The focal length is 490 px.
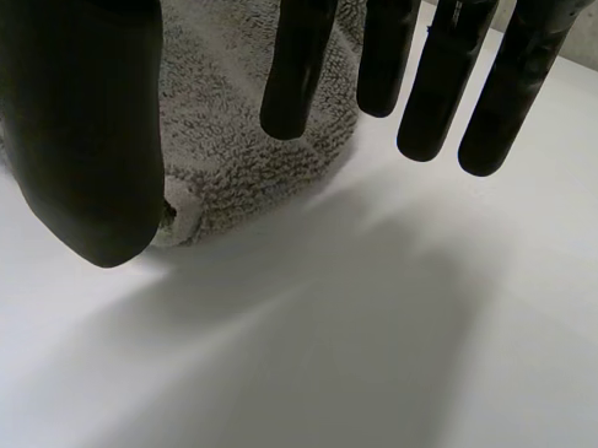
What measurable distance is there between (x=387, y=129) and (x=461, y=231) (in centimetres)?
10.5

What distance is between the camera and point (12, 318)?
0.20m

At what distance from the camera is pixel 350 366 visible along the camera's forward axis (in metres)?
0.21

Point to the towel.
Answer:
(222, 130)

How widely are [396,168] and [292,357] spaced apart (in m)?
0.16

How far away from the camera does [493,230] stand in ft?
0.96

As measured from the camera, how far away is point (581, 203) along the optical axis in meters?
0.33

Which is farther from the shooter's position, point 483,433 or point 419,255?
point 419,255

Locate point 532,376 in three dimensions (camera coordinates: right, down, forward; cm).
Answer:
(10.7, 7.0, 21.9)

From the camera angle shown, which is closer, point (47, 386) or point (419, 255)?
point (47, 386)

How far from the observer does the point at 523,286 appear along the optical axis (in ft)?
0.85

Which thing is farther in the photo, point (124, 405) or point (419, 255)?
point (419, 255)

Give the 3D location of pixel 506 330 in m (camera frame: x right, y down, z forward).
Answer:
(0.102, 0.053, 0.236)

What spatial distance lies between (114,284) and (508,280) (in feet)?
0.66

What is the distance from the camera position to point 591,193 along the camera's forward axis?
0.34 metres

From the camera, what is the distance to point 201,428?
185mm

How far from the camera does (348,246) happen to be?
0.26 meters

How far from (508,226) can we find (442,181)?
5.2cm
